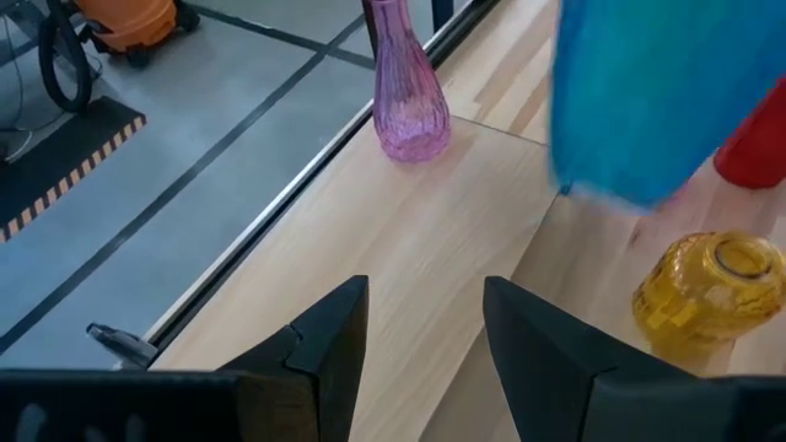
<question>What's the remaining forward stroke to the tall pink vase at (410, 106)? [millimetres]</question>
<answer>240 millimetres</answer>
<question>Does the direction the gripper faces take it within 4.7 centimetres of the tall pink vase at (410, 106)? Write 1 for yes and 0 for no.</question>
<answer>1</answer>
